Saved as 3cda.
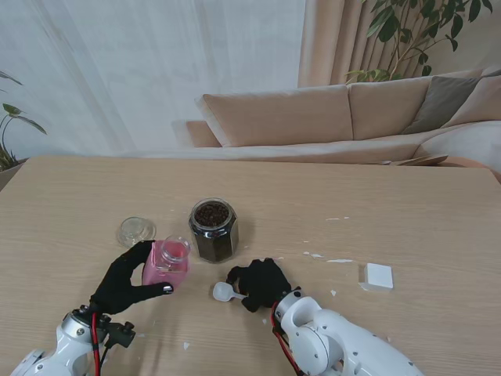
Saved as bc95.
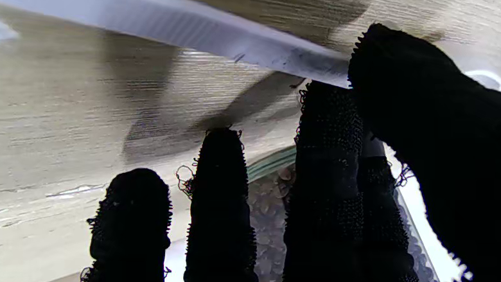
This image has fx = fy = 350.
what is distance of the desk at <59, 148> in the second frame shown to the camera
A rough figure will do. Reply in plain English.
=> In camera coordinates, the desk at <59, 148> in the second frame shown has a depth of 4 in.
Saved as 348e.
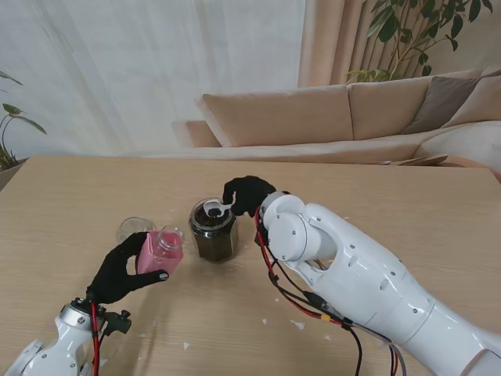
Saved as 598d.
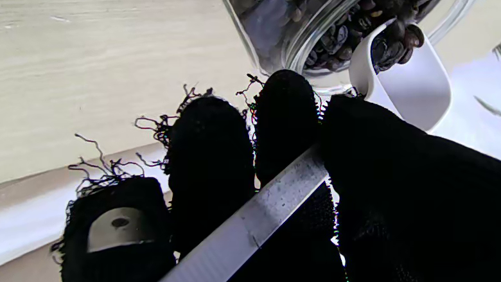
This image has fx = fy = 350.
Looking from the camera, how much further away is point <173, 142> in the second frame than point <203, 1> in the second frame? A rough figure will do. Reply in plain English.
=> Point <173, 142> in the second frame is more remote from the camera than point <203, 1> in the second frame by 3 in.
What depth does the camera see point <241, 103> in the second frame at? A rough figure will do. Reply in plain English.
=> The camera sees point <241, 103> in the second frame at a depth of 5 in.
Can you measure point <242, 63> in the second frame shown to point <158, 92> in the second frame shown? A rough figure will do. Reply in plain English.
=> Straight-line distance, point <242, 63> in the second frame shown to point <158, 92> in the second frame shown: 1 in.
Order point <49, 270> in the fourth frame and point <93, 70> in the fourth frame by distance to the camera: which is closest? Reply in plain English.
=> Of point <49, 270> in the fourth frame and point <93, 70> in the fourth frame, the one in front from the camera's view is point <93, 70> in the fourth frame.
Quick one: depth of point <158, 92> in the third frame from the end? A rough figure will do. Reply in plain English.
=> In camera coordinates, point <158, 92> in the third frame from the end has a depth of 4 in.
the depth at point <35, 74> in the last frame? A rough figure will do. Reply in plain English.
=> The z-distance from the camera to point <35, 74> in the last frame is 11 in.
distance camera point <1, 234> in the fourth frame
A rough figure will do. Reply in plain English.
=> The estimated depth of point <1, 234> in the fourth frame from the camera is 15 in.
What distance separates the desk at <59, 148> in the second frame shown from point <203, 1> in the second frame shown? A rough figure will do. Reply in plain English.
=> The direct distance between the desk at <59, 148> in the second frame shown and point <203, 1> in the second frame shown works out to 3 in.
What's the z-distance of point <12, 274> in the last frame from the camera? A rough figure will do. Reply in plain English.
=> The depth of point <12, 274> in the last frame is 14 in.
